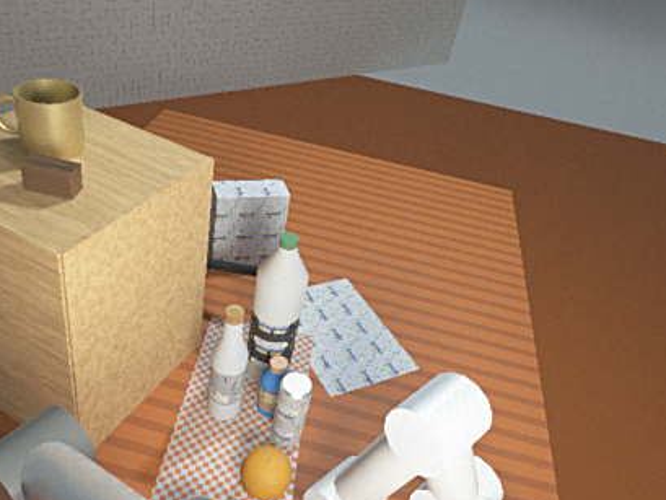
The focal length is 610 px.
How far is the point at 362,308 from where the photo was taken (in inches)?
53.52

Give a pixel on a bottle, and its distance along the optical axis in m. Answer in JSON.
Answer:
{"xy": [276, 307], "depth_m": 1.019}

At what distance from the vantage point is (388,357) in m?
1.252

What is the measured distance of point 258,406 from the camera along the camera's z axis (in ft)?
3.534

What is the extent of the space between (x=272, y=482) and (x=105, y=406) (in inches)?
11.35

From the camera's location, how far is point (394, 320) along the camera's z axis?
4.428 ft

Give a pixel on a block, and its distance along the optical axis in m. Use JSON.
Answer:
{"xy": [51, 176], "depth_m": 0.772}

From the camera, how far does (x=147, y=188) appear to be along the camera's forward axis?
2.777ft

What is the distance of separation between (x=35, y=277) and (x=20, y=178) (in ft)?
0.517

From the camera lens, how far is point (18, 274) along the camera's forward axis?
757mm

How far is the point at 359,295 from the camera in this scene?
54.88 inches

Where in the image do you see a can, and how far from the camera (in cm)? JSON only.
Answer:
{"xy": [292, 409], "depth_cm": 97.2}

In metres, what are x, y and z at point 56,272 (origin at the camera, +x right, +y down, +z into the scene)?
(-0.336, 0.028, 0.719)

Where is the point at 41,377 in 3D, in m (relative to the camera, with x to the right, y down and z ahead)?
(-0.425, 0.185, 0.862)

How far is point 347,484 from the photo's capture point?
2.652 ft
